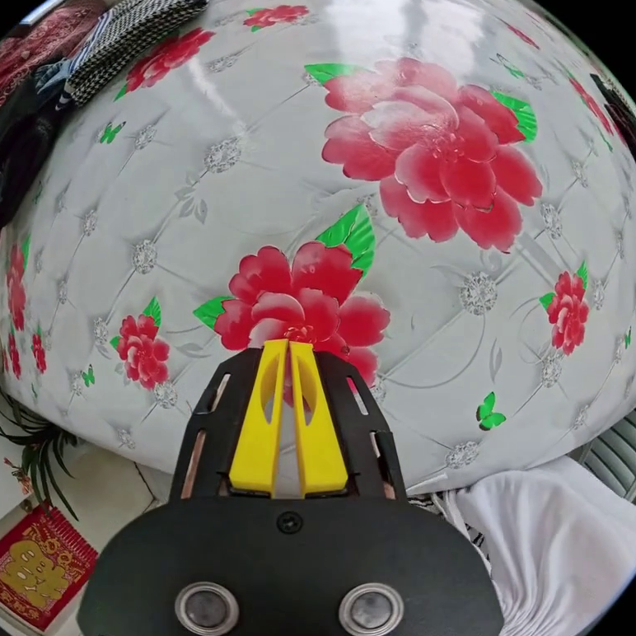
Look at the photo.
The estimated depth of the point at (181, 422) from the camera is 7.2 inches.
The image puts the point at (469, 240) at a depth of 5.8 inches.
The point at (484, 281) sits 5.9 inches from the camera.
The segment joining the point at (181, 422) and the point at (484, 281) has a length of 11.3 inches.
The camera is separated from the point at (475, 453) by 6.4 inches.
